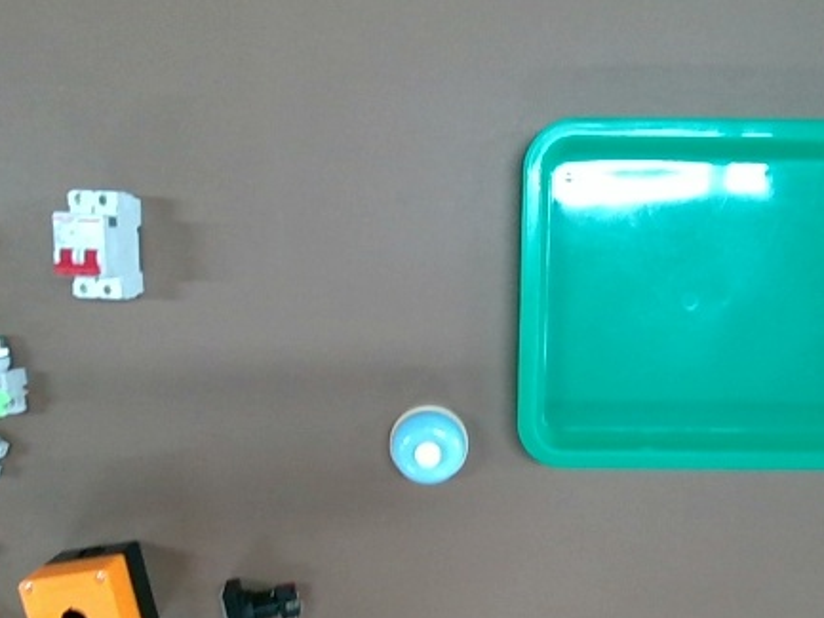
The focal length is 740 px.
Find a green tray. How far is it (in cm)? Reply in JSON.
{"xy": [739, 282], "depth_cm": 58.0}
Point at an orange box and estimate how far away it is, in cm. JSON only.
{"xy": [88, 601], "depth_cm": 57.0}
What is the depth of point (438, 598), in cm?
63.9
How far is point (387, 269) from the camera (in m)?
0.580
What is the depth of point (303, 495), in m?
0.620
